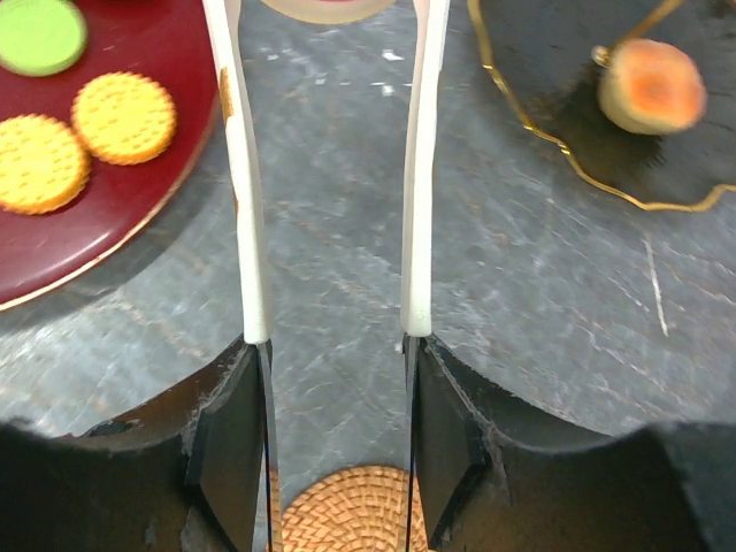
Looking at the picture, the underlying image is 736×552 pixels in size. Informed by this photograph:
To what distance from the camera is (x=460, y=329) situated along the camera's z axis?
0.966 ft

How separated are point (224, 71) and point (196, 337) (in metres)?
0.169

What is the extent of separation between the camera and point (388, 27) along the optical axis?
32.0 cm

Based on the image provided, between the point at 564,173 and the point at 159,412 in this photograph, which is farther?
the point at 564,173

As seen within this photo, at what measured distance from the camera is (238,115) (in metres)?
0.114

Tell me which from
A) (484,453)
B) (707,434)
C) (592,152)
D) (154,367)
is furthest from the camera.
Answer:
(592,152)

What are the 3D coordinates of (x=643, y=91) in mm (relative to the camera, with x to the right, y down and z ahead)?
(174, -117, 321)

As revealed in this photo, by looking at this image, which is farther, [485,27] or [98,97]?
[485,27]

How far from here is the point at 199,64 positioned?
27.5 centimetres

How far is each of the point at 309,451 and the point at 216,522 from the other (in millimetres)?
182

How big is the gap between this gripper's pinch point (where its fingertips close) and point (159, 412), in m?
0.073

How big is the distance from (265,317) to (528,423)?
0.227 feet

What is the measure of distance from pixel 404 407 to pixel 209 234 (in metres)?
0.142

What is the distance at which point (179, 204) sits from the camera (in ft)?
0.861

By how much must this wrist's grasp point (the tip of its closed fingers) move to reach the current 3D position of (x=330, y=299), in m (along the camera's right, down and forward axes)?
(-0.012, -0.004, 0.127)

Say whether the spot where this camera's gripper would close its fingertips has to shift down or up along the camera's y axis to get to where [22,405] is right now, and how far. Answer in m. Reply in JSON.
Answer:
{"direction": "down", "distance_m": 0.044}

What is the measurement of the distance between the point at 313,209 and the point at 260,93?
76 millimetres

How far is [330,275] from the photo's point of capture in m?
0.279

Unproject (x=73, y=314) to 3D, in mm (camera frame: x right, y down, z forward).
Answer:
(-146, 19, 238)

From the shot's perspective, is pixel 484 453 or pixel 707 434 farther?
pixel 484 453

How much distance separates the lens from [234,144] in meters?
0.115

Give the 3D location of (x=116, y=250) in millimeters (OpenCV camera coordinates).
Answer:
(-125, -13, 240)

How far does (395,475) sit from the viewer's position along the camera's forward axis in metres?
0.263

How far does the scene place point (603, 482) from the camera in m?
0.045

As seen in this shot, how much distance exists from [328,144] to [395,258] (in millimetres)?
78

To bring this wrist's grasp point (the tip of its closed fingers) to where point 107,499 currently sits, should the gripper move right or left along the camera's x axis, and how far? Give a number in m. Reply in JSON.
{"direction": "left", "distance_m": 0.019}

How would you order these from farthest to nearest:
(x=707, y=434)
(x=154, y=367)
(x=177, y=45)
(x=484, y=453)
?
(x=177, y=45)
(x=154, y=367)
(x=484, y=453)
(x=707, y=434)
